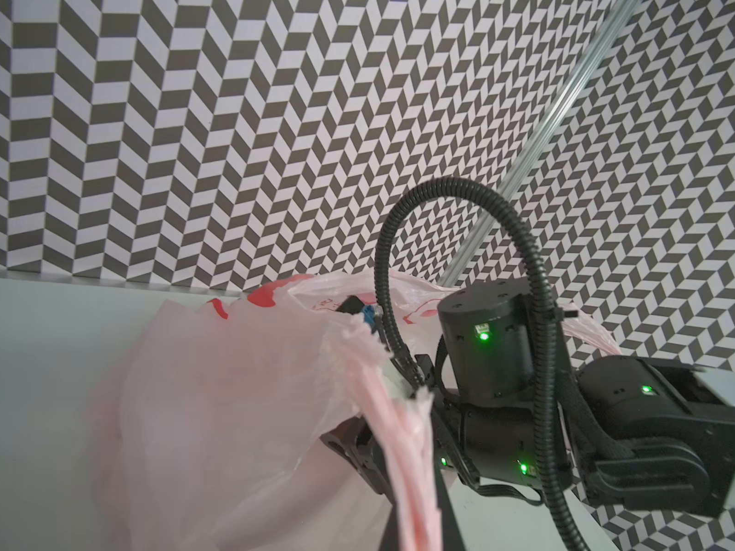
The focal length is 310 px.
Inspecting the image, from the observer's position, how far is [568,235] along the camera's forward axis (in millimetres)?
643

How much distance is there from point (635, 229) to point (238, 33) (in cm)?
71.5

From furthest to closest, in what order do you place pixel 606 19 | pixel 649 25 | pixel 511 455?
pixel 606 19 → pixel 649 25 → pixel 511 455

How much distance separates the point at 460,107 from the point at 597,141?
1.060ft

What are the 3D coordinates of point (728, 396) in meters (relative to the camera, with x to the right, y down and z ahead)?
(0.191, 0.059, 0.135)

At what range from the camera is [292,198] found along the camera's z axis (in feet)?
1.701

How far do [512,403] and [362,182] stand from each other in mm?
454

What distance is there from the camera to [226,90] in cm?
40.6

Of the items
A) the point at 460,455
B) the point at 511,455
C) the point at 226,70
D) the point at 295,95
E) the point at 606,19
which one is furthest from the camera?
the point at 606,19

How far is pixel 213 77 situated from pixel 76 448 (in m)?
0.373

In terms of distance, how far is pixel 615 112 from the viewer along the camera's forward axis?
599 millimetres

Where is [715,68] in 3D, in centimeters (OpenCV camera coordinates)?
(61.7, -34.8, 49.3)

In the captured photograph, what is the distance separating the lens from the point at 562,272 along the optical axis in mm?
645

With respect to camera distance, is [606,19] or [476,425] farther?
[606,19]

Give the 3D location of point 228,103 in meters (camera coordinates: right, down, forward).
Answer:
(-0.165, -0.195, 0.413)

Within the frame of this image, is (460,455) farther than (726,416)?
Yes

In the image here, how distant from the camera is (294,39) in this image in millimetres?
406

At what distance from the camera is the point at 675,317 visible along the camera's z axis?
495 millimetres

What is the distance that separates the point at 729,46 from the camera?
1.586 ft

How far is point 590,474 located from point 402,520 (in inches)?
6.23

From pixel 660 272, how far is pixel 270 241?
2.338 feet

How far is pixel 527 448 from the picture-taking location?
17.5 centimetres

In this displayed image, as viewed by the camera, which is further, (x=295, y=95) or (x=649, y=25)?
(x=649, y=25)
